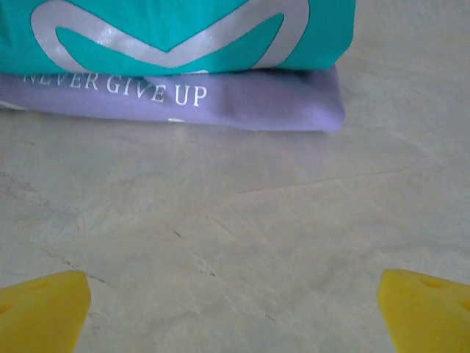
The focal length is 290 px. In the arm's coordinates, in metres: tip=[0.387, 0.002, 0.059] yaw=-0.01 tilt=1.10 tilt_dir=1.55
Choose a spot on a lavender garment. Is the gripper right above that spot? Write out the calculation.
Lavender garment: at (221, 103)
Going straight down, the gripper lands at: (231, 315)
Gap right in the image ≈ -0.005 m
Gap up in the image ≈ 0.107 m
Image right, in the arm's axes = (cos(yaw), sin(yaw)) = (cos(-0.01), sin(-0.01)) = (1.000, -0.010)
Image up, in the arm's axes = (-sin(yaw), cos(yaw)) = (0.010, 1.000)
Move = gap right * image right + gap up * image up = -0.005 * (1.000, -0.010) + 0.107 * (0.010, 1.000) = (-0.004, 0.107) m
Target = tip + move = (0.387, 0.002) + (-0.004, 0.107) = (0.383, 0.109) m
Length of the move = sqrt((-0.004)^2 + 0.107^2) = 0.107 m
Lined up (within 0.02 m)? 0.107 >= 0.02, so no
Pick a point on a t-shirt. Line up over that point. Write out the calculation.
T-shirt: at (183, 34)
Going straight down, the gripper lands at: (231, 315)
Gap right in the image ≈ -0.024 m
Gap up in the image ≈ 0.116 m
Image right, in the arm's axes = (cos(yaw), sin(yaw)) = (cos(-0.01), sin(-0.01)) = (1.000, -0.010)
Image up, in the arm's axes = (-sin(yaw), cos(yaw)) = (0.010, 1.000)
Move = gap right * image right + gap up * image up = -0.024 * (1.000, -0.010) + 0.116 * (0.010, 1.000) = (-0.023, 0.116) m
Target = tip + move = (0.387, 0.002) + (-0.023, 0.116) = (0.364, 0.118) m
Length of the move = sqrt((-0.023)^2 + 0.116^2) = 0.118 m
Lined up to begin with (within 0.02 m)? 0.118 >= 0.02, so no
